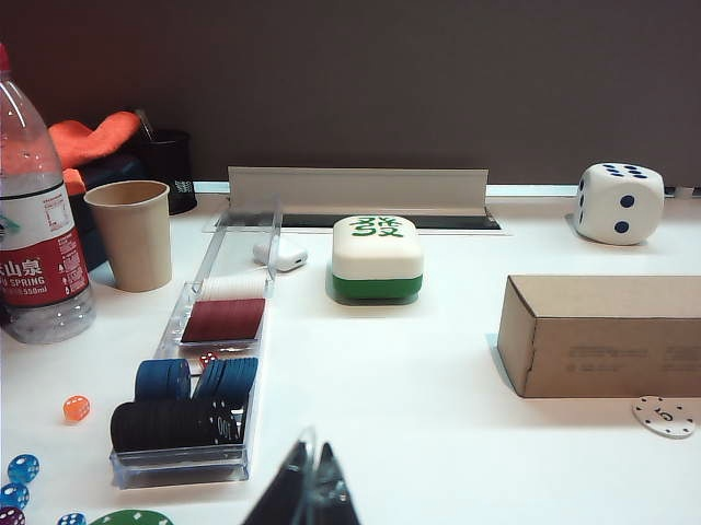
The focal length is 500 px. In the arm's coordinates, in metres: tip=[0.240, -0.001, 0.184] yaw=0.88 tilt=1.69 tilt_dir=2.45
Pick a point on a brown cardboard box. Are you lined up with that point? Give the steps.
Brown cardboard box: at (581, 336)
Where the gripper would land if it went straight down: below the image
Offset right in the image: about 0.154 m
Offset up in the image: about 0.222 m
Image right, in the arm's axes = (cos(yaw), sin(yaw)) = (cos(0.88), sin(0.88)) = (0.637, 0.771)
Image up, in the arm's axes = (-sin(yaw), cos(yaw)) = (-0.771, 0.637)
Move = offset right * image right + offset up * image up = 0.154 * (0.637, 0.771) + 0.222 * (-0.771, 0.637) = (-0.073, 0.260) m
Target = tip + move = (0.240, -0.001) + (-0.073, 0.260) = (0.167, 0.259) m
Length of the move = sqrt((-0.073)^2 + 0.260^2) = 0.270 m
Lined up (within 0.02 m)? 0.270 >= 0.02, so no
